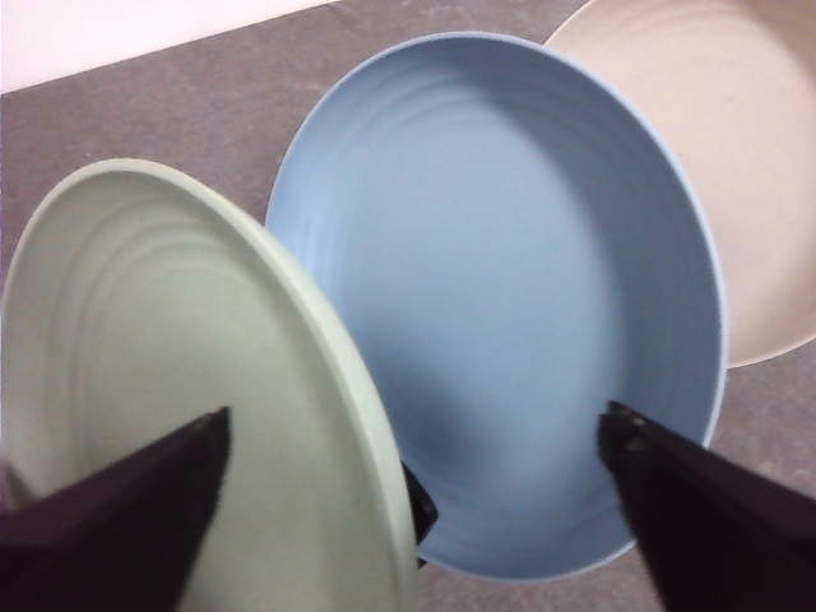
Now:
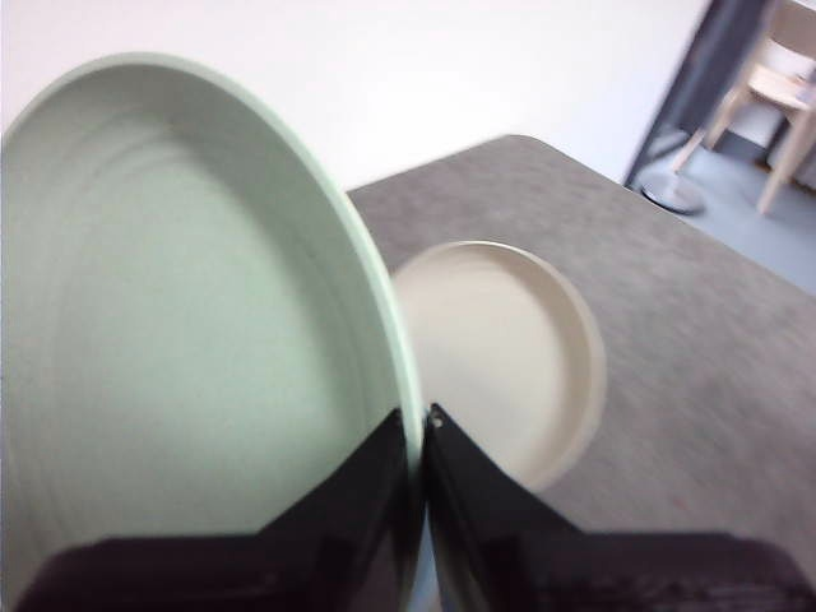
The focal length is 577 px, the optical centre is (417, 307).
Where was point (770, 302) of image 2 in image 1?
out of view
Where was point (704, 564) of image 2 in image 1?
on the gripper
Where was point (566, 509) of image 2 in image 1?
[778, 389]
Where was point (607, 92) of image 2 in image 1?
out of view
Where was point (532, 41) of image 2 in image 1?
out of view
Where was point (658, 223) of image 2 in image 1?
out of view
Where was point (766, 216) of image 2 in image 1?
out of view
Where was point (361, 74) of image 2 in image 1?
out of view
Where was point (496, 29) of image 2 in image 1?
out of view
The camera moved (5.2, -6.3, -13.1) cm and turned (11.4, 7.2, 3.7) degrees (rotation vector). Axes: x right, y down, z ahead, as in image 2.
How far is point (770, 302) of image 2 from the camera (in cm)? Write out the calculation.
Same point in image 1: out of view, so can't triangulate
Estimated depth ≈ 76.3 cm
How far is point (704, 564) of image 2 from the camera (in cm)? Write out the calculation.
Same point in image 1: it moves with the camera, so can't triangulate
Estimated depth ≈ 5.4 cm
